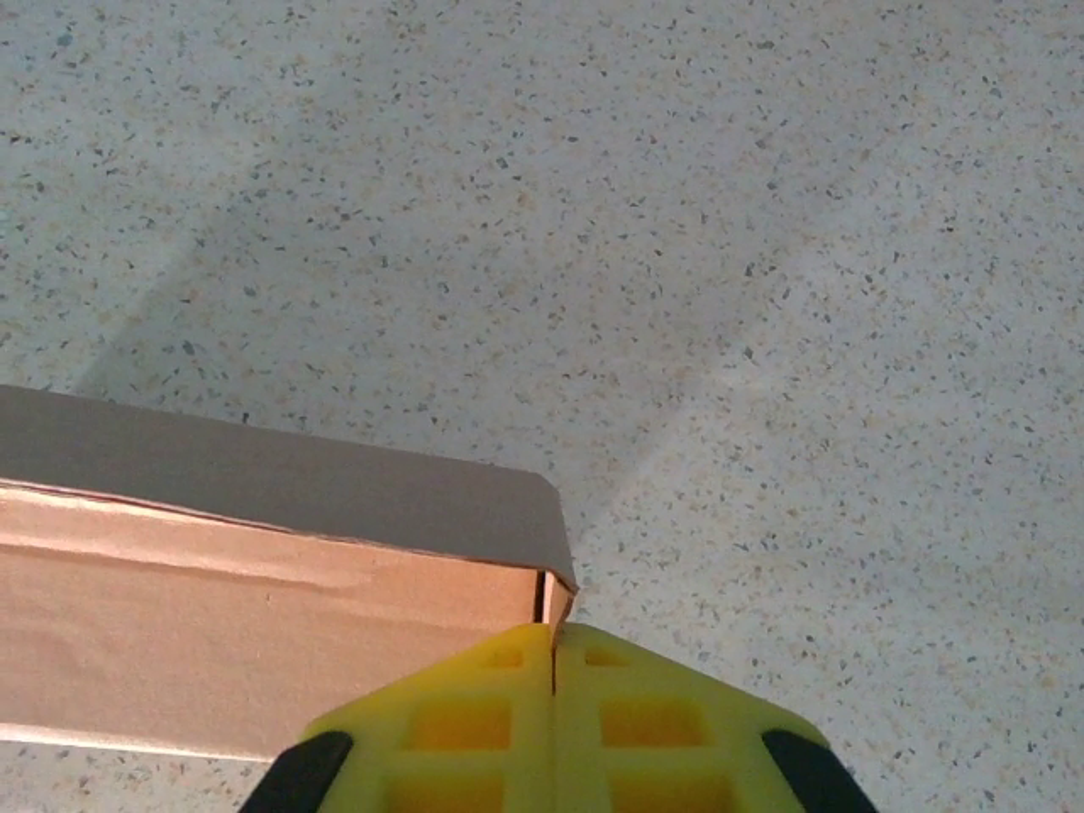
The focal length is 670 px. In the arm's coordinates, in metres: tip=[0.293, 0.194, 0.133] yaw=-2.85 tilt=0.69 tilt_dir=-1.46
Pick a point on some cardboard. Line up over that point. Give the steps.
Cardboard: pixel (212, 583)
Going straight down, the gripper lands at: (499, 603)
Offset right in the picture: about -0.053 m
Offset up in the picture: about 0.011 m
Picture right, in the arm's axes = (cos(yaw), sin(yaw)) = (cos(-2.85), sin(-2.85)) = (-0.958, -0.287)
Picture up, in the arm's axes = (-sin(yaw), cos(yaw)) = (0.287, -0.958)
Move = offset right * picture right + offset up * picture up = -0.053 * (-0.958, -0.287) + 0.011 * (0.287, -0.958) = (0.054, 0.005) m
Target = tip + move = (0.293, 0.194) + (0.054, 0.005) = (0.347, 0.199) m
Length of the move = sqrt(0.054^2 + 0.005^2) = 0.054 m
Lined up before moving (within 0.02 m)? 0.054 >= 0.02, so no
